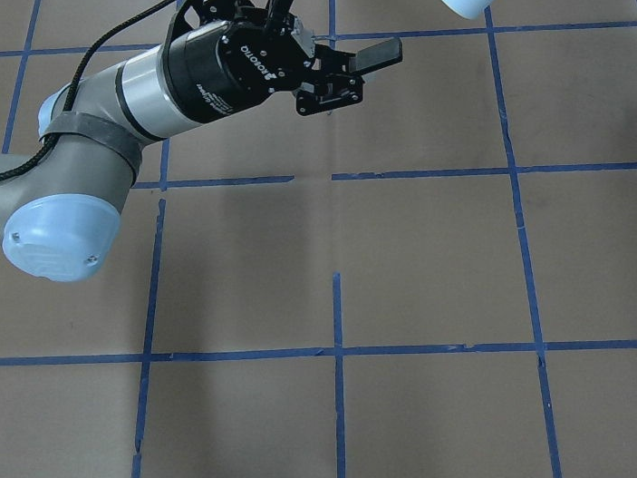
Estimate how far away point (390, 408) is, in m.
0.75
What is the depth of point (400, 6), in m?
1.00
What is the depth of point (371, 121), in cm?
91.6
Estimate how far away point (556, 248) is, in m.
0.83
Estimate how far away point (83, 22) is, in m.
1.03
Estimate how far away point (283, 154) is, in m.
0.90
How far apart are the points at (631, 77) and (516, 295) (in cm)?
38.0
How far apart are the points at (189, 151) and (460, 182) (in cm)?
38.6
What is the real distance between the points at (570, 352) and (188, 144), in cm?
57.8
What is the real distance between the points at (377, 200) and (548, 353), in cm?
28.8
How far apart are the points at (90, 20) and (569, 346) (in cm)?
86.2
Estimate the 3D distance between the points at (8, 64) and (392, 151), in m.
0.62
